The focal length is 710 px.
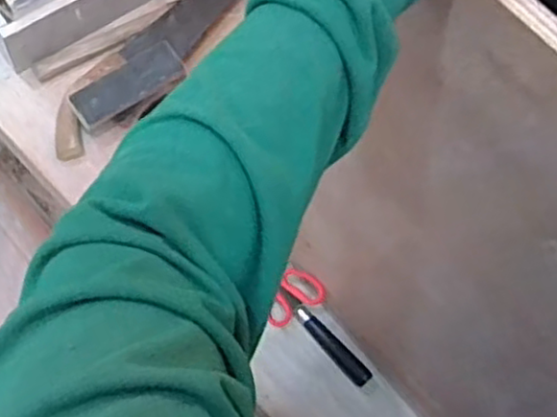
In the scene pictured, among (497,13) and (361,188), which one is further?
(361,188)

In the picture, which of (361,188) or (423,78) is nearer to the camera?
(423,78)

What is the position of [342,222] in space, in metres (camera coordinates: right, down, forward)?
(0.066, 0.016, 0.773)

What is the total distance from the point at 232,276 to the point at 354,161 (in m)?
0.335

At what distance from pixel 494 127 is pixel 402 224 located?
0.187 meters

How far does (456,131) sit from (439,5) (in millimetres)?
97

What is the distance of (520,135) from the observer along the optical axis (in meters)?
0.481

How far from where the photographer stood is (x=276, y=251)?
14.47 inches

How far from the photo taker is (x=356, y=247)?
30.88 inches

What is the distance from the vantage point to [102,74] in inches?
41.09

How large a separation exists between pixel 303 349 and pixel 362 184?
0.340 m

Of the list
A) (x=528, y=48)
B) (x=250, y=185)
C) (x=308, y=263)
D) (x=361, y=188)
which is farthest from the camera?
(x=308, y=263)

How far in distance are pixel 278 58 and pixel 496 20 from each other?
0.498 feet

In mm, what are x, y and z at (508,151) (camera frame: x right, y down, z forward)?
(152, -38, 499)

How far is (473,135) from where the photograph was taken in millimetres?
513

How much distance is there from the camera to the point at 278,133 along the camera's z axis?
354mm

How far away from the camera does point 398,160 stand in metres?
0.605

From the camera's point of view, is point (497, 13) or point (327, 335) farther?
point (327, 335)

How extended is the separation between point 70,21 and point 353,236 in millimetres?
553

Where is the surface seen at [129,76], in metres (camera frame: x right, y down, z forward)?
(-0.217, -0.192, 1.020)

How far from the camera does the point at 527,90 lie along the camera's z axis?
0.453m

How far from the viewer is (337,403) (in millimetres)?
933

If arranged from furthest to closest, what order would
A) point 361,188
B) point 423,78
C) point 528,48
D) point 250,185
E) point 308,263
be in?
point 308,263 > point 361,188 > point 423,78 > point 528,48 > point 250,185
